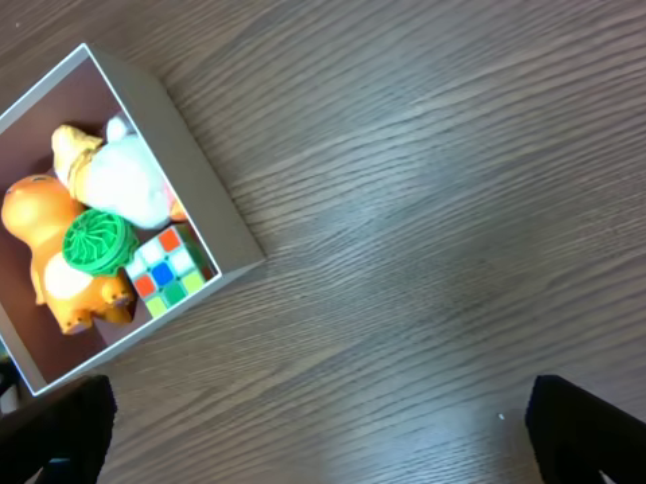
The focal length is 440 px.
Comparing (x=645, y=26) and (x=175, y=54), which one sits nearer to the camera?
(x=645, y=26)

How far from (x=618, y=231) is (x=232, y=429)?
362 mm

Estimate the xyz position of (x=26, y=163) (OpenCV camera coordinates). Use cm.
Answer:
(-26.5, -7.1, 38.1)

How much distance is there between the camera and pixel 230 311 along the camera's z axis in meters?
0.393

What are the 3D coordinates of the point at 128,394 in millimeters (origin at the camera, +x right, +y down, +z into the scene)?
(-191, 150, 424)

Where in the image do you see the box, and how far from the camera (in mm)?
(210, 202), 340 mm

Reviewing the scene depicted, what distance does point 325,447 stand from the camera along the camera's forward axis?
15.19 inches

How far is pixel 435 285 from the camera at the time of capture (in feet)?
1.163

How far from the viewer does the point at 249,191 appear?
0.380 m

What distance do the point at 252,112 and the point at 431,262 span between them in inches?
7.76

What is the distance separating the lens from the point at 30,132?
0.349m

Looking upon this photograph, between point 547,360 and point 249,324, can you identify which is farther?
point 249,324

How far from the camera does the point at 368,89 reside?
35.3cm

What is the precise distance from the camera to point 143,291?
34.2cm

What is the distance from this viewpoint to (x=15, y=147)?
35.4 cm

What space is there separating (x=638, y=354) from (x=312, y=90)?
1.061ft

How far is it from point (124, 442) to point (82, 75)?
344 millimetres
